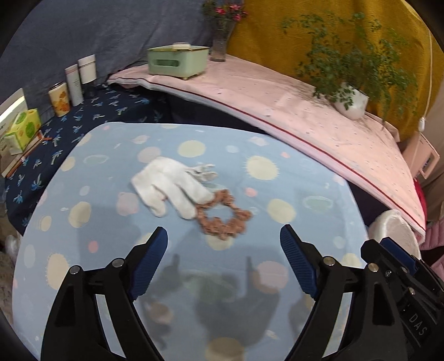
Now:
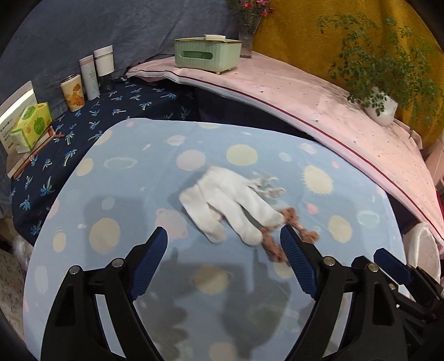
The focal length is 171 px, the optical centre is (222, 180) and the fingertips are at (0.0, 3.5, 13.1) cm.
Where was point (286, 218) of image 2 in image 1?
[220, 198]
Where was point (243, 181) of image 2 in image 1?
[182, 168]
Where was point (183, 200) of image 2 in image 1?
[134, 182]
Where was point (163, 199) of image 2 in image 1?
[124, 185]
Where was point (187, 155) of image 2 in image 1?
[146, 151]
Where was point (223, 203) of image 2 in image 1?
[165, 185]
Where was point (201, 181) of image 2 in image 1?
[147, 167]
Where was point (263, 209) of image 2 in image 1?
[198, 189]
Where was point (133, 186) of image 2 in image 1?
[103, 176]
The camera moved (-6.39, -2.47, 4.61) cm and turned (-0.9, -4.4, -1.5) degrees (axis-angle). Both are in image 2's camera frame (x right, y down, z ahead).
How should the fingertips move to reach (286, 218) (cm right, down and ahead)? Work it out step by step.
In image 1: (220, 198)
Lens distortion: too large to triangulate
Depth by eye ≈ 19.8 cm
Right of the camera ≈ 7.9 cm
Down from the camera ≈ 4.7 cm
From the fingertips = (right, down, depth) - fingertips = (7.9, 4.7, 19.8) - (0.0, 3.5, 13.1) = (7.9, 1.2, 6.7) cm
Between the fingers? no
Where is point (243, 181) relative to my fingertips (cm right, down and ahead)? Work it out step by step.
In image 1: (182, 168)
Lens distortion: small
With the camera's turn undone = (182, 168) rotated by (0.9, 4.4, 1.5) degrees = (196, 165)
Parallax in x = 196 - 243 = -47 px
Pixels from centre = 196 - 222 = -26 px
Depth = (focal length * move right - pixels from centre * move ahead) / parallax = (171 * (-6.39) - (-26) * 4.61) / (-47) = (-1092.69 - (-119.86)) / (-47) = -972.83 / (-47) = 20.7 cm
Right of the camera = (x - centre x) * depth / focal length = (243 - 222) * 20.7 / 171 = 2.5 cm
Down from the camera = (y - centre y) * depth / focal length = (181 - 180) * 20.7 / 171 = 0.1 cm
From the fingertips = (right, down, depth) - fingertips = (2.5, 0.1, 20.7) - (0.0, 3.5, 13.1) = (2.5, -3.4, 7.6) cm
Between the fingers? no
